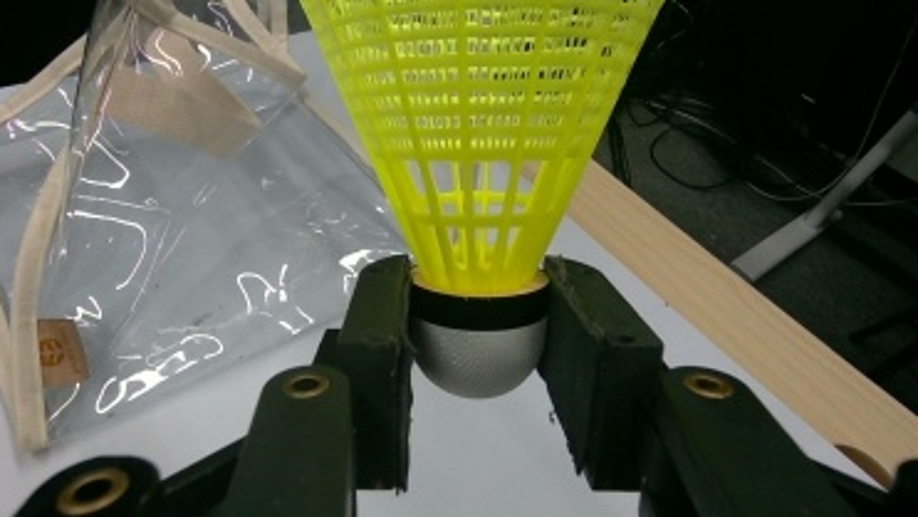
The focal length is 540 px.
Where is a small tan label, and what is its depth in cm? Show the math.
Pixel: (63, 359)
Opposite edges: (57, 320), (66, 383)
Apparent size = √((66 − 57)² + (383 − 320)²) = 64 px
Actual size ≈ 3.0 cm
Depth = focal length × actual size / apparent size = 540 × 3.0 / 64 = 25.3 cm
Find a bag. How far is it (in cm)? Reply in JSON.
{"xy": [169, 221], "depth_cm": 33.5}
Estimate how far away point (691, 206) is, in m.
1.459
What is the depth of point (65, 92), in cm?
31.8
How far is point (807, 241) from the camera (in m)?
1.402
